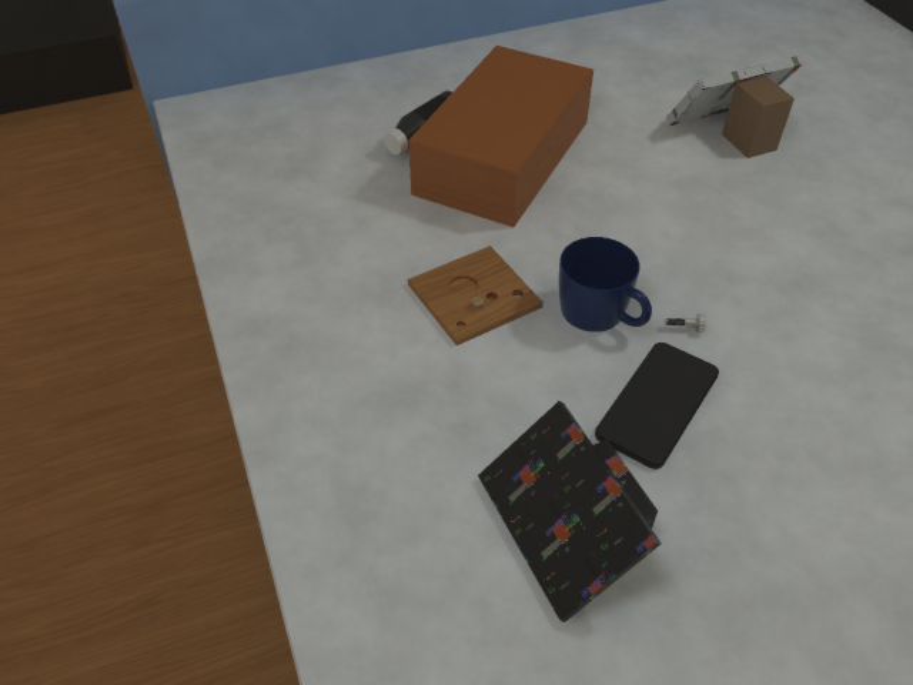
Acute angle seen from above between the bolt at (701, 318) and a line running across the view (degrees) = 3°
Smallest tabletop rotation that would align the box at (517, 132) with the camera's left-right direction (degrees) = 63°
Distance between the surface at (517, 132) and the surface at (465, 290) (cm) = 20.9 cm
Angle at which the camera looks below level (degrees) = 48°
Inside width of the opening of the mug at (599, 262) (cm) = 7.7 cm
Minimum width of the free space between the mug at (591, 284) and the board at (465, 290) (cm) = 1.8 cm
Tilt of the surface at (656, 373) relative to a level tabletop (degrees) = 0°
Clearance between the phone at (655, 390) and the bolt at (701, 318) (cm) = 2.3 cm
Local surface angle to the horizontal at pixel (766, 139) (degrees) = 90°
